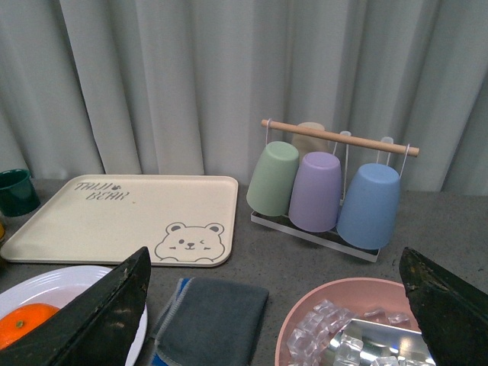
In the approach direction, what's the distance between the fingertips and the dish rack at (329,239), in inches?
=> Approx. 12.4 in
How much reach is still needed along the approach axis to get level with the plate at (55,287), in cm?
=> Approx. 21.4 cm
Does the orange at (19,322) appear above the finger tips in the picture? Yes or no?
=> No
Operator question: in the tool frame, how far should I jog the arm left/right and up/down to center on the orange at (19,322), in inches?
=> 10.0 in left / 8.8 in down
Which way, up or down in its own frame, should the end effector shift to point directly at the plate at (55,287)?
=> Down
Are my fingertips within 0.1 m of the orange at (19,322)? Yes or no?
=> No
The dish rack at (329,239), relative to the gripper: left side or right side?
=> Right
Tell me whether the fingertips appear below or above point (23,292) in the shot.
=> Above
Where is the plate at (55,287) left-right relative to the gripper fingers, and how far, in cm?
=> 27.1 cm left
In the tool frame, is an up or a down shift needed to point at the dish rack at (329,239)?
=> Down
